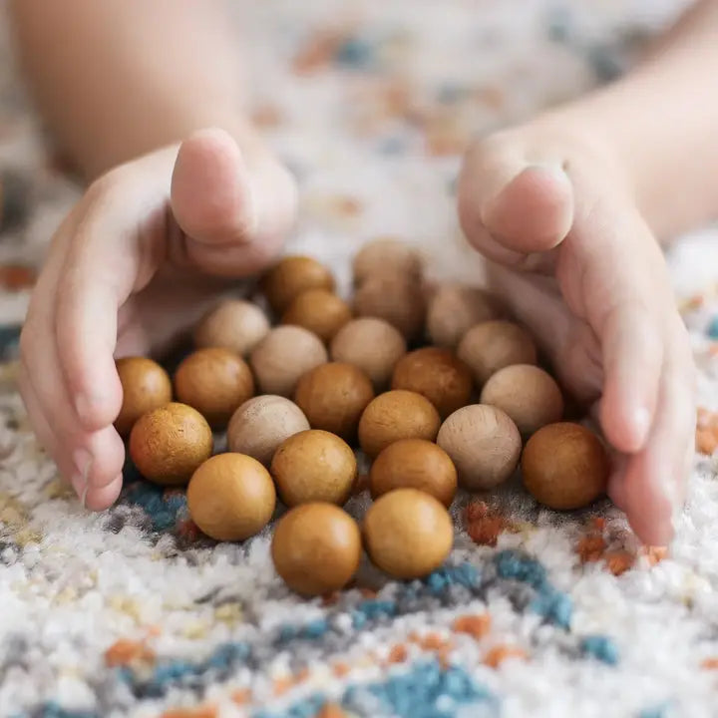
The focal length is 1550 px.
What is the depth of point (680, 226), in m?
0.425
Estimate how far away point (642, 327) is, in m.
0.316
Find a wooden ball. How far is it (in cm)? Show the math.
Pixel: (408, 534)
Endpoints: (368, 511), (447, 555)
Apparent size = √((447 - 368)² + (555 - 511)²) = 90 px
Real size ≈ 1.8 cm
Distance from the camera = focal length × real size / apparent size = 1550 × 1.8 / 90 = 31.0 cm
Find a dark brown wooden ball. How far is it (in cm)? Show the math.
Pixel: (316, 548)
Endpoints: (307, 595), (325, 504)
Apparent size = √((325 - 307)² + (595 - 504)²) = 93 px
Real size ≈ 1.8 cm
Distance from the camera = focal length × real size / apparent size = 1550 × 1.8 / 93 = 30.0 cm
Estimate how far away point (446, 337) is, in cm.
37.1
